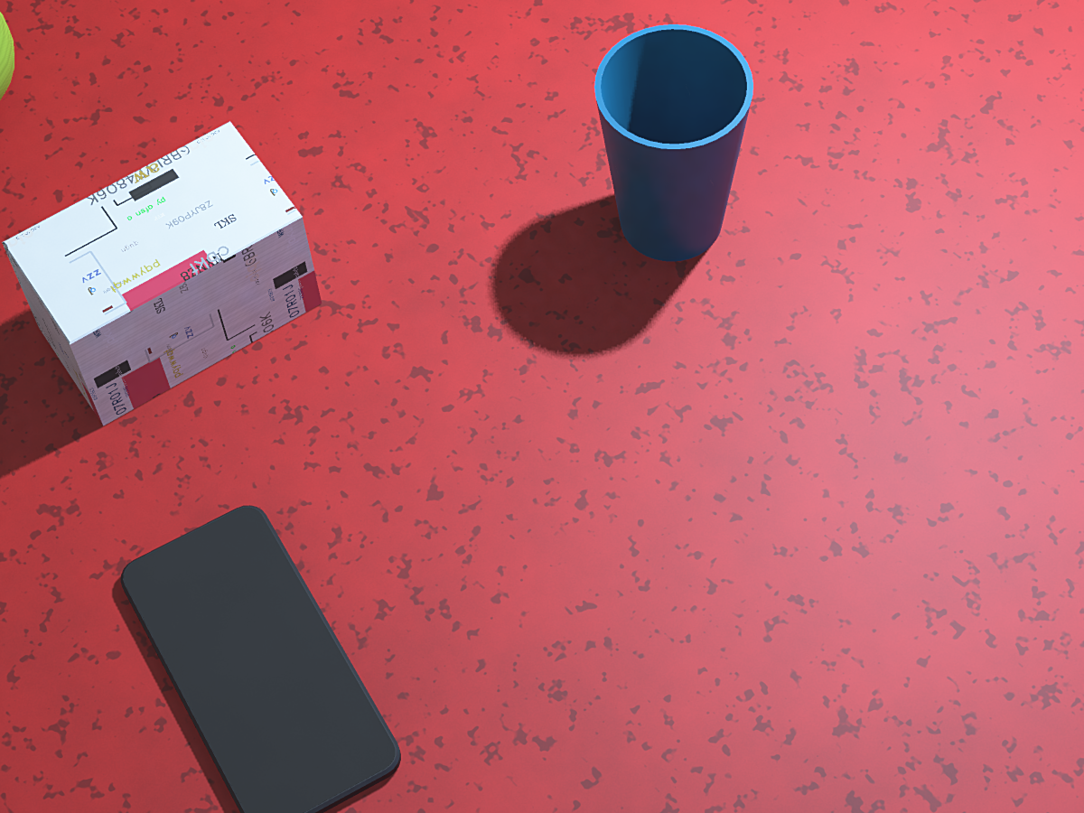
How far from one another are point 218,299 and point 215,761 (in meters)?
0.227

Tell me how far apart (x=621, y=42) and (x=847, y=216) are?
16.3 cm

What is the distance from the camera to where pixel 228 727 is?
1.013 meters

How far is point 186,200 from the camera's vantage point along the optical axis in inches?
42.53

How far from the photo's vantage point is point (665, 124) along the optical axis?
3.720 ft

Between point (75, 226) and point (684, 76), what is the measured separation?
30.9cm

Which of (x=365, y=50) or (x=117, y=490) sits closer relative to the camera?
(x=117, y=490)

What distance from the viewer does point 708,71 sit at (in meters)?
1.096

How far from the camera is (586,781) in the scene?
1.002m

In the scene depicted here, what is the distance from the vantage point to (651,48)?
42.90 inches

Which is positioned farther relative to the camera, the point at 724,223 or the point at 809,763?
the point at 724,223

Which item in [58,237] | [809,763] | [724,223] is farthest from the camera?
[724,223]

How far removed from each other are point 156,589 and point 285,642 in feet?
0.226

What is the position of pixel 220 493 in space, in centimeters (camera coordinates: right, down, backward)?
(-15.7, 4.3, -108.5)

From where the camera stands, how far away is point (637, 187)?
42.78 inches

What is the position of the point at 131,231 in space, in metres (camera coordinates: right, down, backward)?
(-0.199, -0.085, -1.072)

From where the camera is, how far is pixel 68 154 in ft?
3.922
